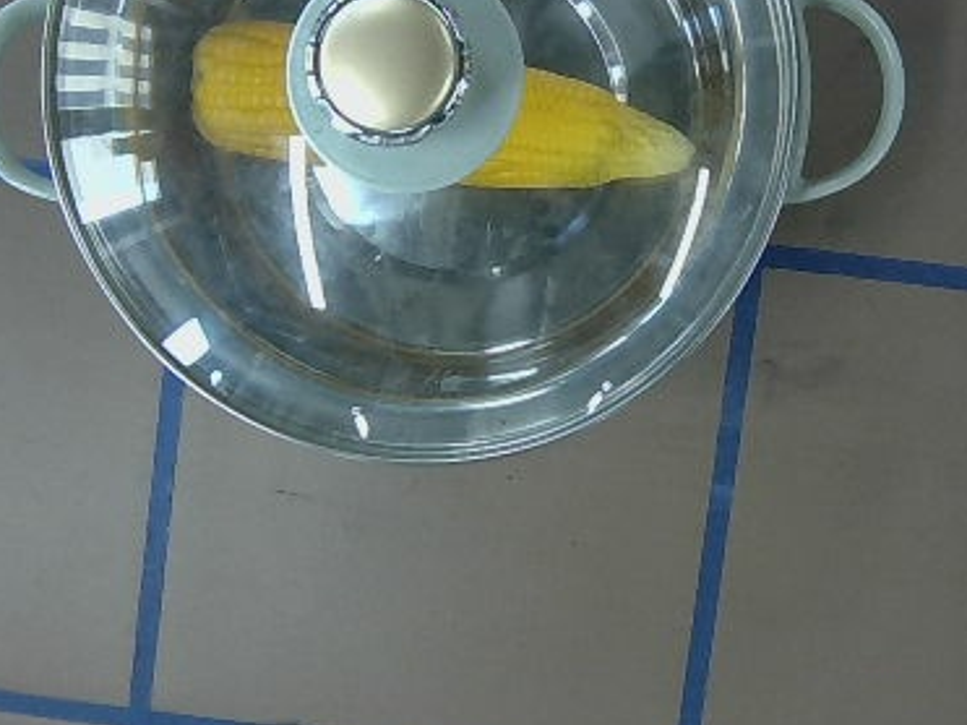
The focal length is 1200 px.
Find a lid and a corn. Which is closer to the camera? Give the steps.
Lid: at (426, 56), depth ≈ 32.3 cm
Corn: at (577, 139), depth ≈ 42.8 cm
Depths: 32.3 < 42.8
Closer: lid
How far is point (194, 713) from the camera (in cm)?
53.6
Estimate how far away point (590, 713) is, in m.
0.530
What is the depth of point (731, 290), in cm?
37.9
